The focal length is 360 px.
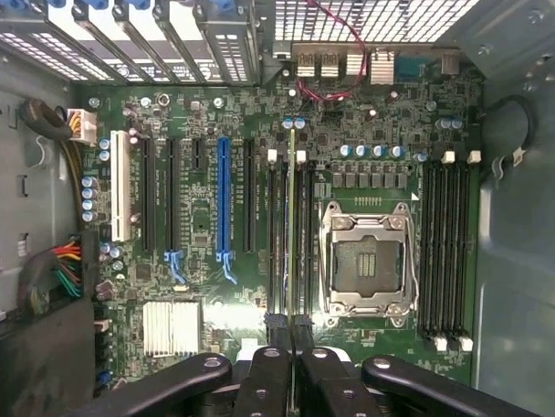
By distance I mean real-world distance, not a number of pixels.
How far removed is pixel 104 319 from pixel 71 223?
0.08 metres

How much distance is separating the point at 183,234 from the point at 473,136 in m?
0.25

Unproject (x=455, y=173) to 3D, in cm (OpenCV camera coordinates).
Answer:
(14.2, -2.8, 28.7)

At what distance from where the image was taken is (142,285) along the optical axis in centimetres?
29.3

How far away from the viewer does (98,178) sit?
28.8 cm

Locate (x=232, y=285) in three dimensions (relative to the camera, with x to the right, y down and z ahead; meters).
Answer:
(-0.037, 0.063, 0.293)

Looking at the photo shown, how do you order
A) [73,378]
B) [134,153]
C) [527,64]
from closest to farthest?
[527,64]
[73,378]
[134,153]

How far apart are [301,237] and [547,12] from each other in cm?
19.8

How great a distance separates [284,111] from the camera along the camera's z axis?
288mm

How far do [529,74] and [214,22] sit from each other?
0.642ft

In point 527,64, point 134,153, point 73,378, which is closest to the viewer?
point 527,64

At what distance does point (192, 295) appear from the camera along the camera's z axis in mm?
293

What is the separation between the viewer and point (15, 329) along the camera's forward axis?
197 millimetres

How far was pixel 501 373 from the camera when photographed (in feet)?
0.86

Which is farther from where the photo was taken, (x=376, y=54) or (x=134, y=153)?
(x=134, y=153)

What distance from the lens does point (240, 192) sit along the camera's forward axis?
0.29 metres

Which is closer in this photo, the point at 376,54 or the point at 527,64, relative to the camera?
the point at 527,64

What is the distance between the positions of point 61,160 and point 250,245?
159 mm

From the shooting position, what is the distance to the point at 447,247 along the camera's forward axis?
0.29 metres

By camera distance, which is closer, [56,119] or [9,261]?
[9,261]

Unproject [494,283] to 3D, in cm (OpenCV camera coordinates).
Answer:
(16.6, 5.8, 27.4)

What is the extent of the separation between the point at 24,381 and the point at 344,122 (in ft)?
0.89

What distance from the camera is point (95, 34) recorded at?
0.20m
